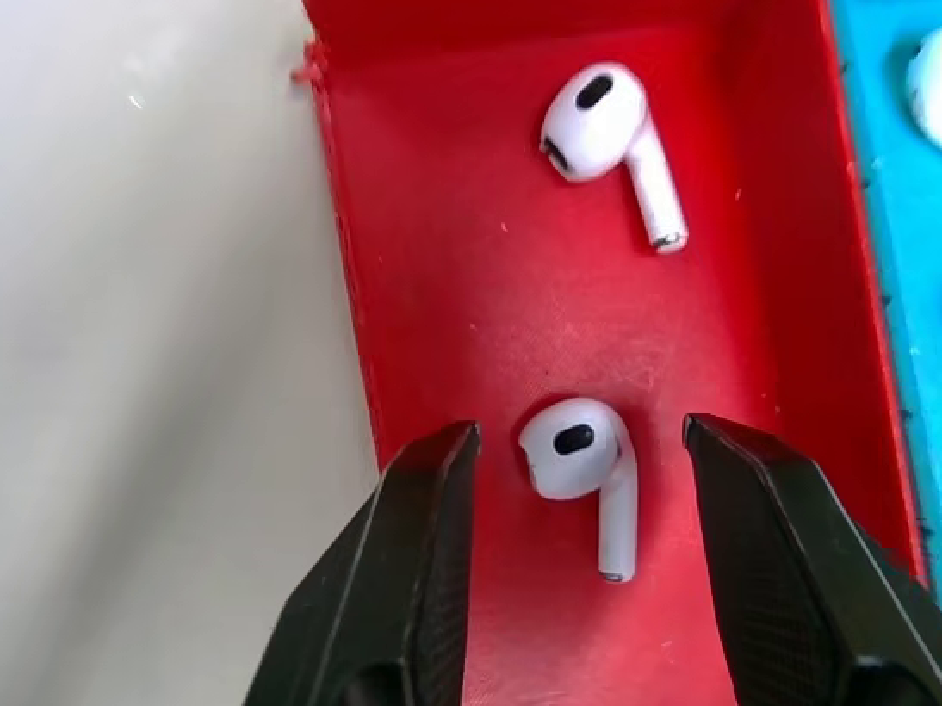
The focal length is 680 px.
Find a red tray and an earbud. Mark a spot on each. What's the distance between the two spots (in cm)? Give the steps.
Red tray: pixel (510, 290), depth ≈ 13.0 cm
Earbud: pixel (598, 126), depth ≈ 12.0 cm
Difference across the image ≈ 3.2 cm
Depth difference = 13.0 - 12.0 = 1.0 cm
Total distance = √(difference across the image² + depth difference²) = √(3.2² + 1.0²) = 3.4 cm
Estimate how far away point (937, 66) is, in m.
0.132
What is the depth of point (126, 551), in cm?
12.5
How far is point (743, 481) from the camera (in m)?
0.079
